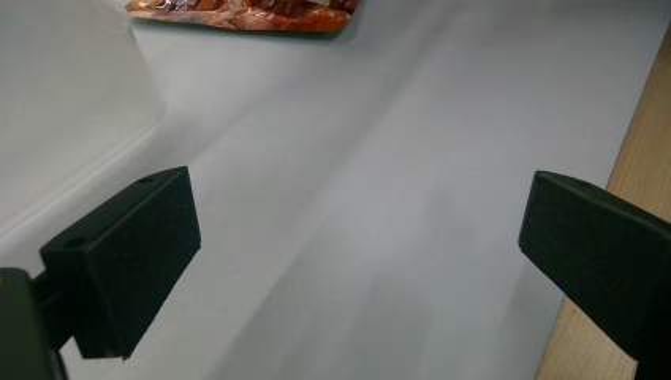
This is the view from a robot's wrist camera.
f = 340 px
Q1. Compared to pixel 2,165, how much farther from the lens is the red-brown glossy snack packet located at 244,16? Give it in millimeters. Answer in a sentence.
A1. The depth gap between pixel 2,165 and the farther red-brown glossy snack packet located at 244,16 is 91 millimetres.

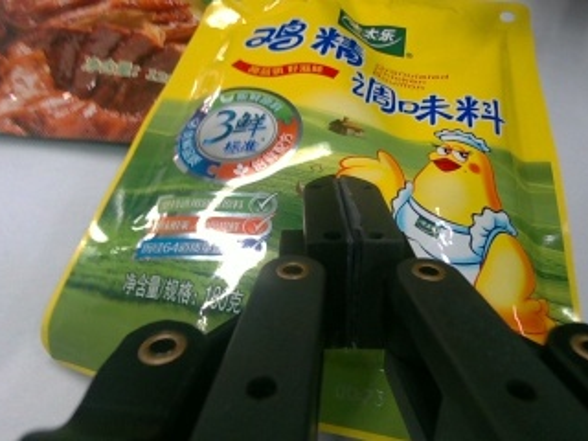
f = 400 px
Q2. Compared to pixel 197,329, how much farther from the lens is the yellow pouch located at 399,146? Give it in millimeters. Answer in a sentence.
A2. The depth gap between pixel 197,329 and the farther yellow pouch located at 399,146 is 67 millimetres.

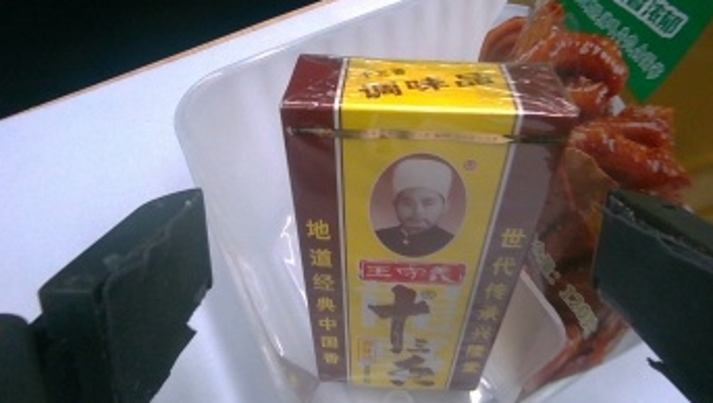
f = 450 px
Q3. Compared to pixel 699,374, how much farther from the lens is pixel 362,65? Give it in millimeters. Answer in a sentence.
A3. The depth gap between pixel 699,374 and the farther pixel 362,65 is 36 millimetres.

